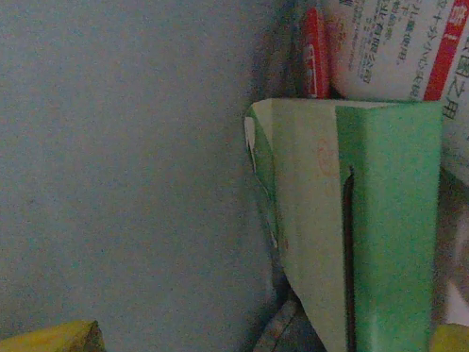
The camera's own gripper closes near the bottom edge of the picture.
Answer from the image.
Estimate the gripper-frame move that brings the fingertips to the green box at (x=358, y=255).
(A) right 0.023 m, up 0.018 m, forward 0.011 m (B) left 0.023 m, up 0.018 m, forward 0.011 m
A
